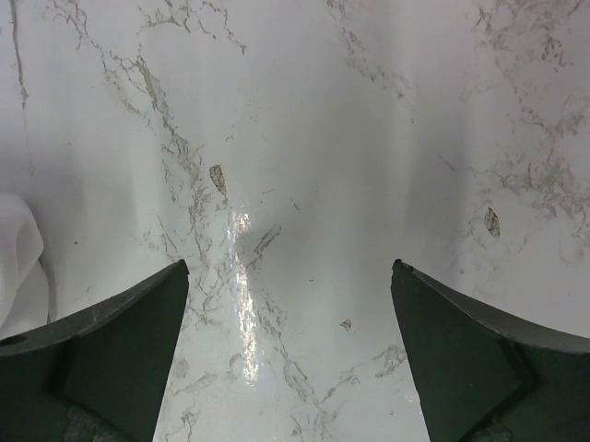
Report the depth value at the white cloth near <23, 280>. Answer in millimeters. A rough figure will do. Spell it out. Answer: two hundred three millimetres
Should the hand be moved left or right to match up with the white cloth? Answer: left
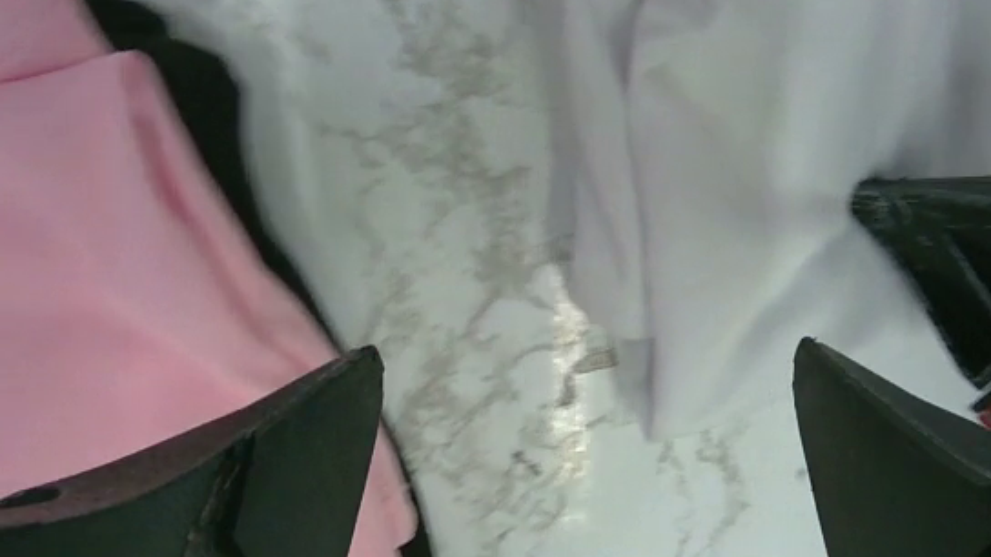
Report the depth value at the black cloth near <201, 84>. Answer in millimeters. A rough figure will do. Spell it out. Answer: two hundred three millimetres
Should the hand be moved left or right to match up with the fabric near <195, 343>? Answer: left
